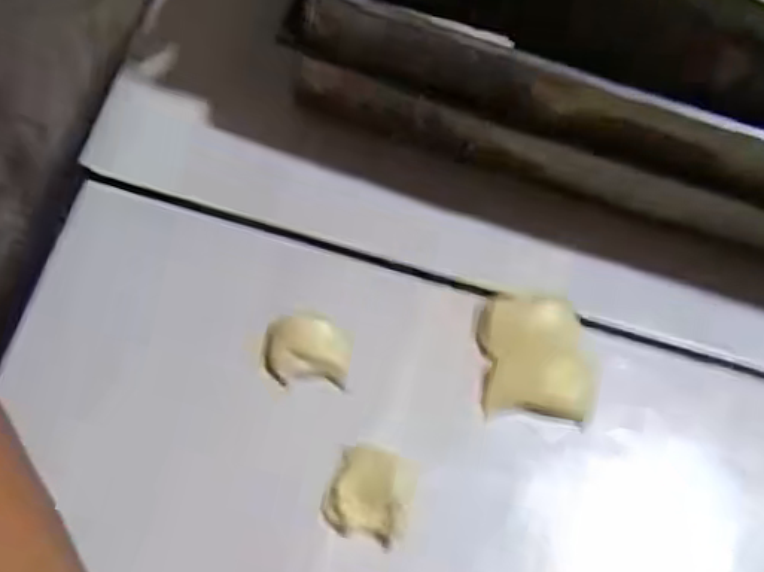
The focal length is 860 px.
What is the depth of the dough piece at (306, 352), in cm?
45.4
